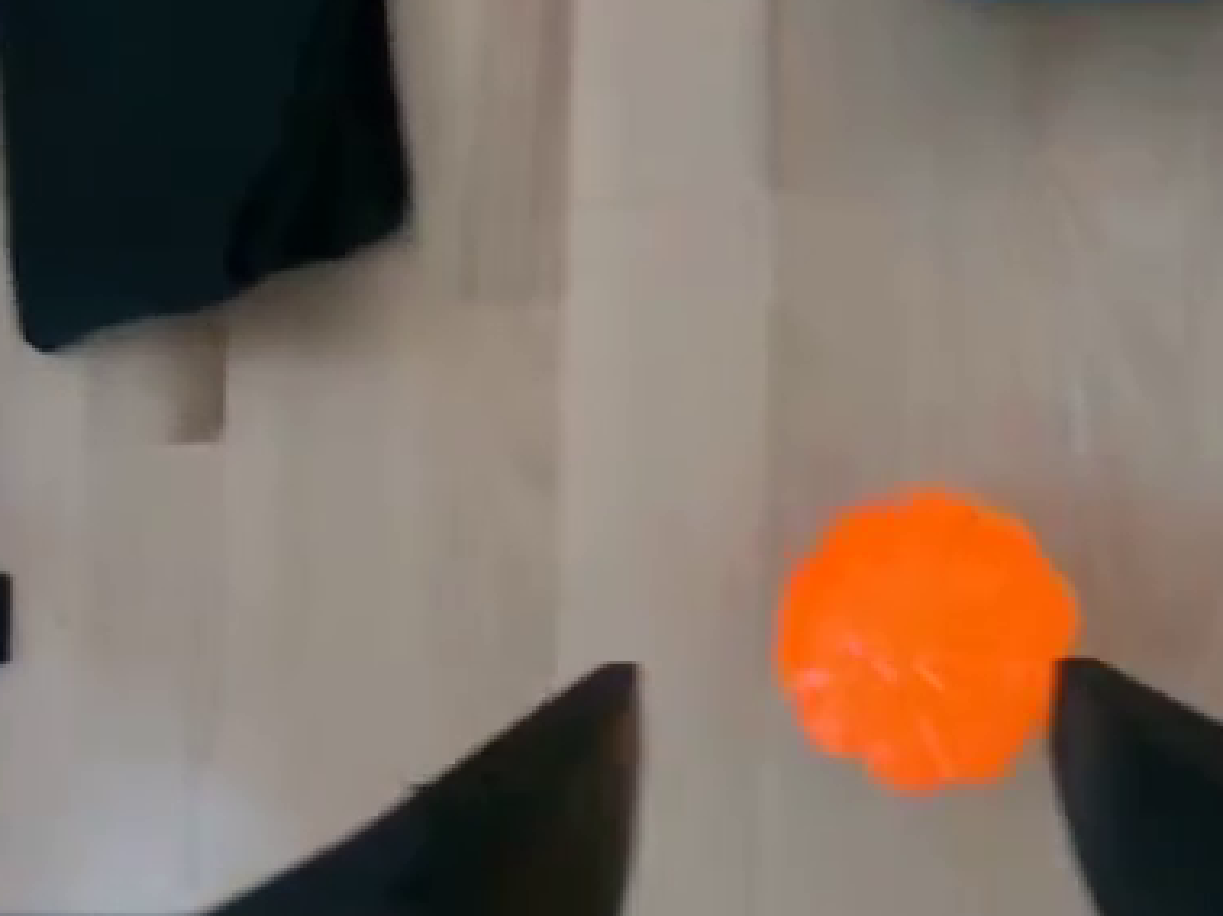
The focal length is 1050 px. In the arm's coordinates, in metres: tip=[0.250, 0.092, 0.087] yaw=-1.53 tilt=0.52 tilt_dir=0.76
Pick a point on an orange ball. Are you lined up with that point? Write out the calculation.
Orange ball: at (927, 640)
Going straight down, the gripper lands at: (946, 650)
Offset right in the picture ~ -0.003 m
Offset up in the picture ~ 0.002 m
Picture right, in the arm's axes = (cos(yaw), sin(yaw)) = (cos(-1.53), sin(-1.53)) = (0.041, -0.999)
Picture up, in the arm's axes = (-sin(yaw), cos(yaw)) = (0.999, 0.041)
Move = offset right * picture right + offset up * picture up = -0.003 * (0.041, -0.999) + 0.002 * (0.999, 0.041) = (0.002, 0.003) m
Target = tip + move = (0.250, 0.092) + (0.002, 0.003) = (0.252, 0.095) m
Distance to move = sqrt(0.002**2 + 0.003**2) = 0.004 m
Lined up (within 0.02 m)? 0.004 < 0.02, so yes
